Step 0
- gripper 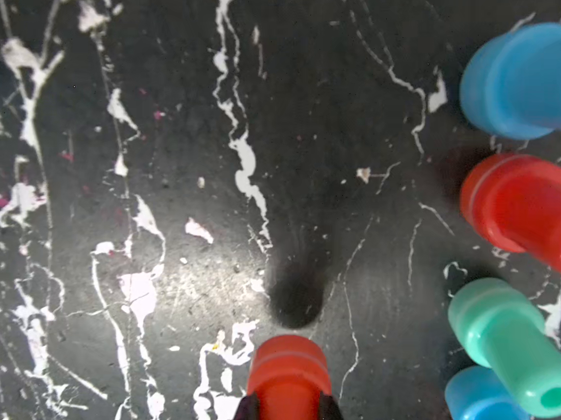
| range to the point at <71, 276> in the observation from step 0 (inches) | 5.0 |
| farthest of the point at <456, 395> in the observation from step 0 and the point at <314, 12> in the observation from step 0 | point at <456, 395> in the observation from step 0 |
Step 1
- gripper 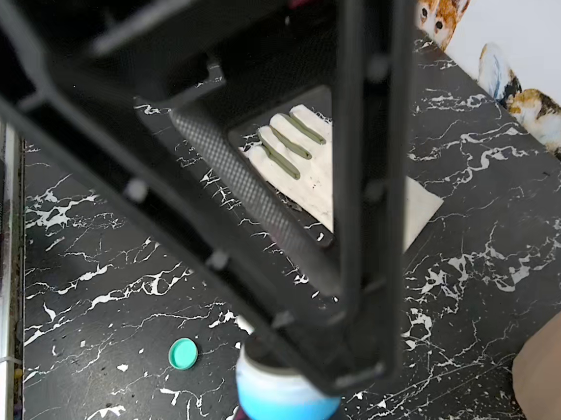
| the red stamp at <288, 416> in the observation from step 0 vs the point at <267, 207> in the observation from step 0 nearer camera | red stamp at <288, 416> in the observation from step 0 |
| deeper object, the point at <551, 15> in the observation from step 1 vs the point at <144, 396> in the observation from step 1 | point at <551, 15> in the observation from step 1 |
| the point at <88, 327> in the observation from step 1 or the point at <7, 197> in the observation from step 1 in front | point at <88, 327> in the observation from step 1 |
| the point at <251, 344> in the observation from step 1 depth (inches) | 3.3 |
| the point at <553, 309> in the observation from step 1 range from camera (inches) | 13.5 |
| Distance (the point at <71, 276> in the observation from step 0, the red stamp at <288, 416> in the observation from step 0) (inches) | 3.7 |
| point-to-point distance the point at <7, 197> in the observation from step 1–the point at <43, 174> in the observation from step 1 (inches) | 1.9 |
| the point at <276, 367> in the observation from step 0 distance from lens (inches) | 3.7 |
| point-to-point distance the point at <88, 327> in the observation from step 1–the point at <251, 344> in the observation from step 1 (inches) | 12.9 |
